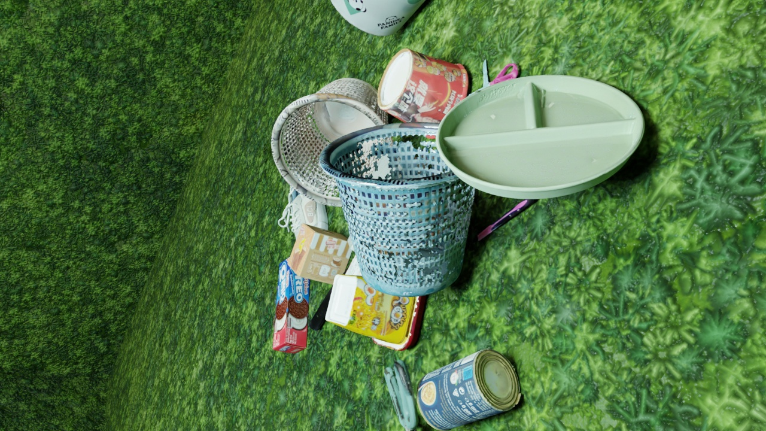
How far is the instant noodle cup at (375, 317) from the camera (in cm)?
86.7
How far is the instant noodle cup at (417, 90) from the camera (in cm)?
94.0
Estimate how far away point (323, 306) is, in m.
1.078
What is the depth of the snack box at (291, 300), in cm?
121.4
